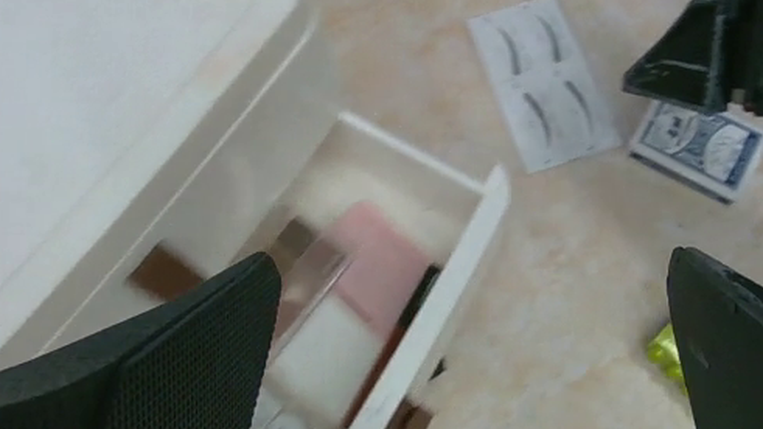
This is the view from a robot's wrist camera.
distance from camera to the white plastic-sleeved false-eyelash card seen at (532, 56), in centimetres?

56.2 cm.

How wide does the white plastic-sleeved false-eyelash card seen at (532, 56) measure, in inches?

3.2 in.

